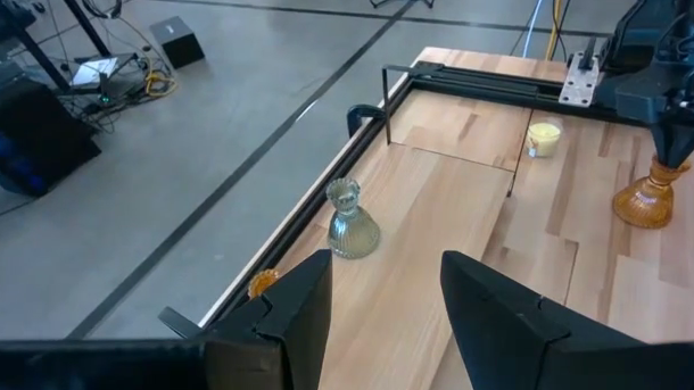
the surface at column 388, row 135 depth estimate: 2.0 ft
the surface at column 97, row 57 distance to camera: 9.8 ft
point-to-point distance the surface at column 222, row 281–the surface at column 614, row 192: 4.7 ft
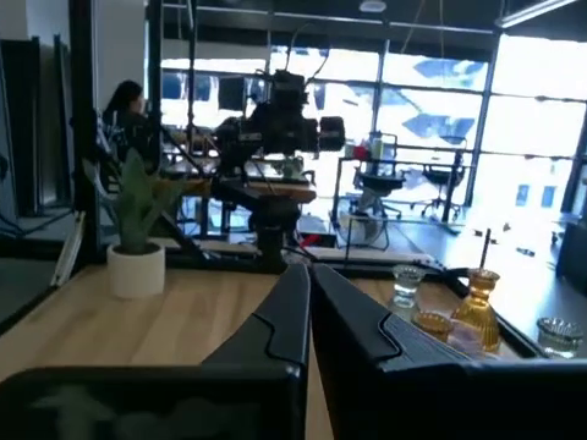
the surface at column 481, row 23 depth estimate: 14.0 ft
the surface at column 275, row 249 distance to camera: 2.7 ft
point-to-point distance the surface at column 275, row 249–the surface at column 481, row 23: 14.9 ft
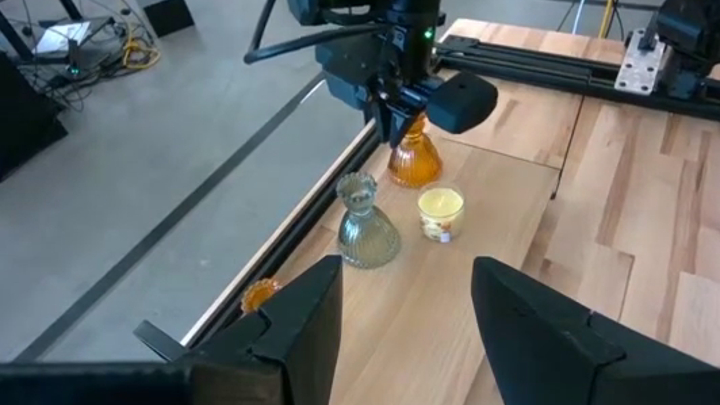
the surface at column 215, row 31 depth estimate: 9.6 ft
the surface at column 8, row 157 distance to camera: 7.1 ft
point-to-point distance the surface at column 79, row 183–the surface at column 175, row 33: 4.6 ft
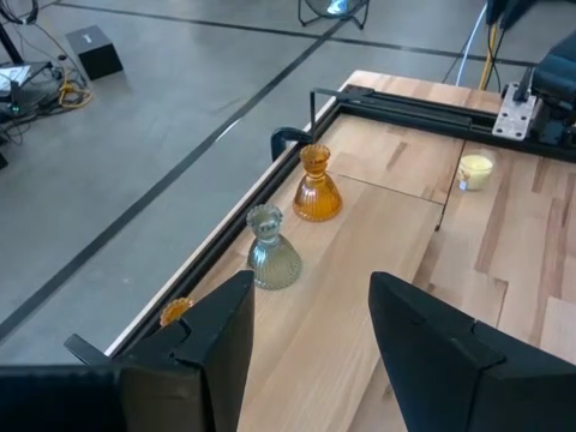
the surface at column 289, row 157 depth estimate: 2.2 ft
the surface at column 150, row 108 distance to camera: 8.5 ft
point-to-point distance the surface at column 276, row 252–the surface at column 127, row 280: 4.4 ft
